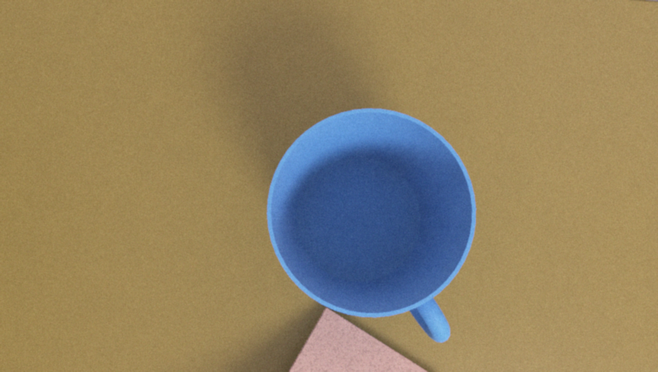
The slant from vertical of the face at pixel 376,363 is 68°.
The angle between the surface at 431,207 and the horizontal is 85°.
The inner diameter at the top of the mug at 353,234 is 9.4 cm.
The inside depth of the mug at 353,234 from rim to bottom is 9.9 cm.
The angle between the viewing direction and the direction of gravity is 6°.
